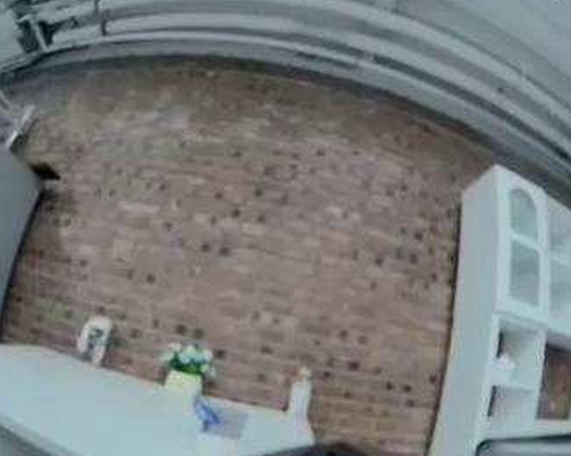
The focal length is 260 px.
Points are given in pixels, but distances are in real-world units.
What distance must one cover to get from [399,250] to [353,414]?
2.425 ft

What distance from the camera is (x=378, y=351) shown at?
3.081 feet

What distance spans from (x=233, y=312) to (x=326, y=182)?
710 mm

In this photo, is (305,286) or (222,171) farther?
(222,171)

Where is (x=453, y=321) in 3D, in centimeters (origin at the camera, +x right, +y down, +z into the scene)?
(71.4, 36.2, 93.7)

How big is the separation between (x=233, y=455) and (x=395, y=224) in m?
1.104

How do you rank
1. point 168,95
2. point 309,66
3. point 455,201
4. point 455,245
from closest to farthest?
point 455,245 → point 455,201 → point 168,95 → point 309,66

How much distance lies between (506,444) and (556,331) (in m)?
1.176

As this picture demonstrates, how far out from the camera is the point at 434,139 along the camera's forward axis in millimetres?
1424

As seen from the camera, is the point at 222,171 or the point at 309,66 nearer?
the point at 222,171

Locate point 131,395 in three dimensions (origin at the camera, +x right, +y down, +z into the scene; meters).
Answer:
(-0.491, 0.466, 0.652)

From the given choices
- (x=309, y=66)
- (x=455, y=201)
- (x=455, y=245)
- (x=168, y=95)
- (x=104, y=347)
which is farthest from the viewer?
(x=309, y=66)

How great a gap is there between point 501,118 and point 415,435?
6.126 feet

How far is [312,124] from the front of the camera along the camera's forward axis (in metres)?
1.396

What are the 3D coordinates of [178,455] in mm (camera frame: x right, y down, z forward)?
(-226, 413, 375)

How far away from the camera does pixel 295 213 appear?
1.177 metres

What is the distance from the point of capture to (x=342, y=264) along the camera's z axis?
108.7cm

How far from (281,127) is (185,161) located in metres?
0.480

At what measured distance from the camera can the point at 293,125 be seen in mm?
1384

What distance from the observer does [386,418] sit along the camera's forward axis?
0.821m

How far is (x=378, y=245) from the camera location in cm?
112.9

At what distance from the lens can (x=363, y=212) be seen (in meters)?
1.195
